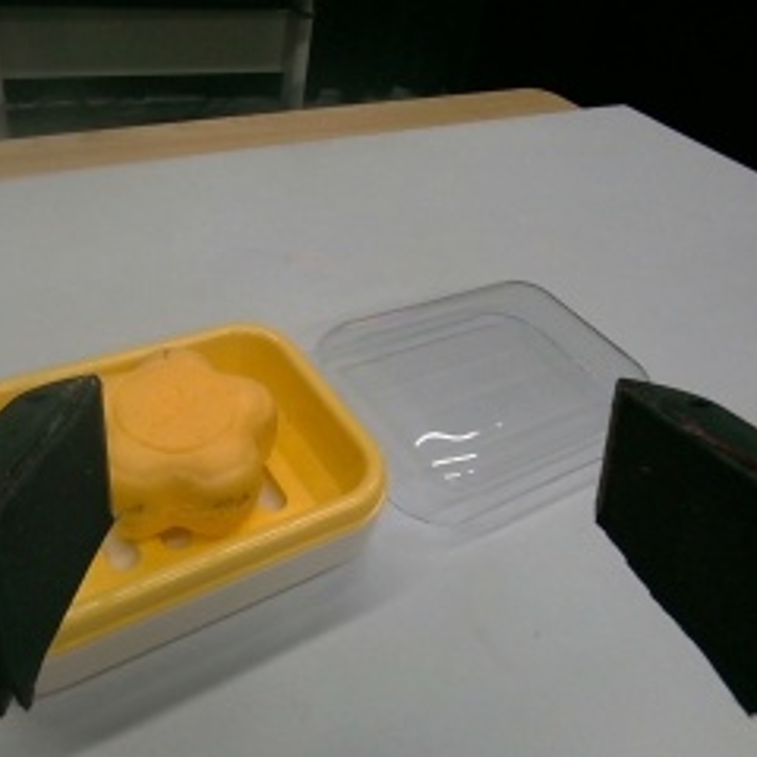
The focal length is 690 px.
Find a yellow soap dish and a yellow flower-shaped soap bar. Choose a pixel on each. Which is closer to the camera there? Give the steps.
Yellow soap dish: at (165, 581), depth ≈ 17.4 cm
Yellow flower-shaped soap bar: at (190, 414), depth ≈ 20.4 cm
Compare the depths: 17.4 < 20.4
Closer: yellow soap dish
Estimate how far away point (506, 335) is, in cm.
33.2
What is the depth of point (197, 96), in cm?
174.3
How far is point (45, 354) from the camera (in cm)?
28.2
